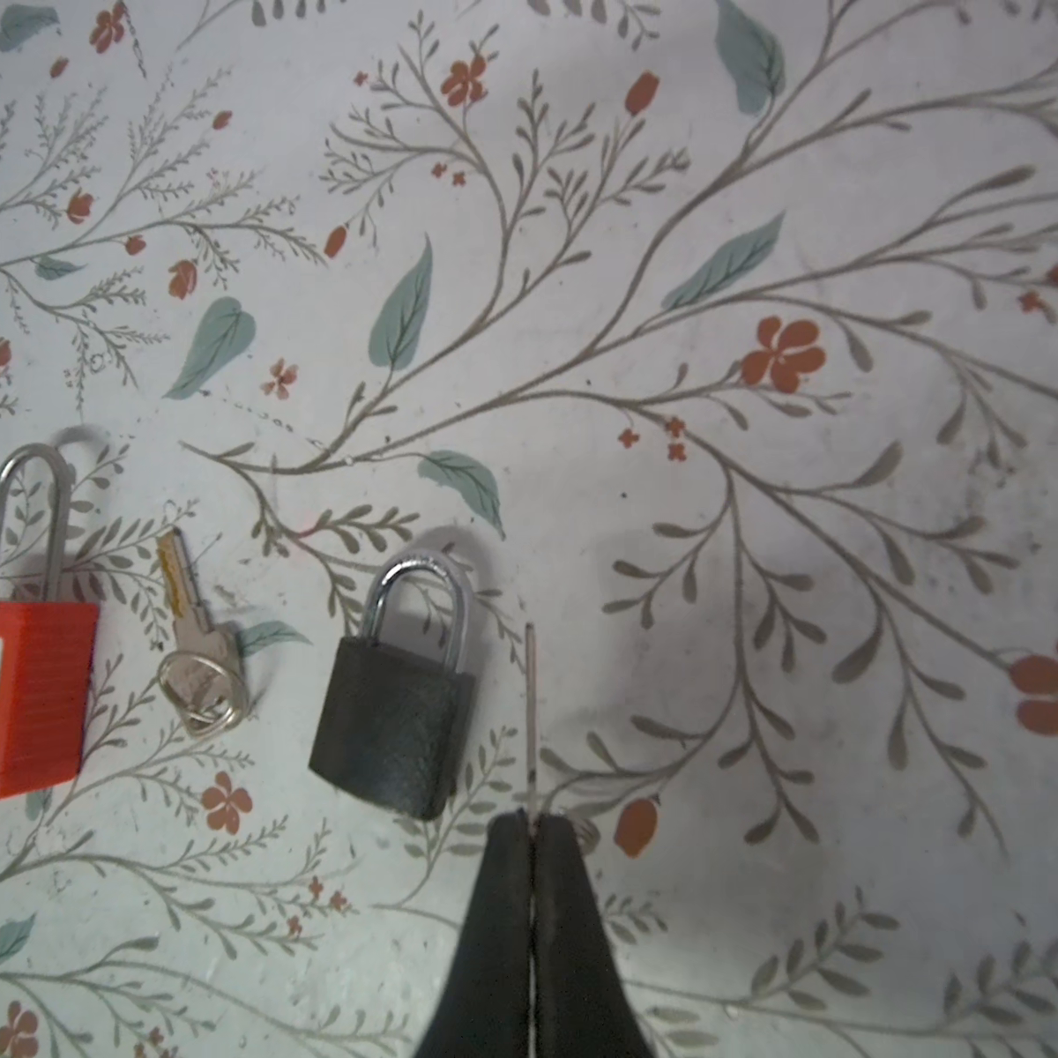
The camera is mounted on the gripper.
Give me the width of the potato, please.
I can't see the potato here.

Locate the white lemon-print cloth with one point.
I'd need a view that shows the white lemon-print cloth, and this one doesn't.

